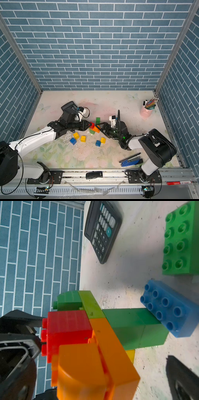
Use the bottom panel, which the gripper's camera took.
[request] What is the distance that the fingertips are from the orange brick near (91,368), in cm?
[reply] About 1.3 centimetres.
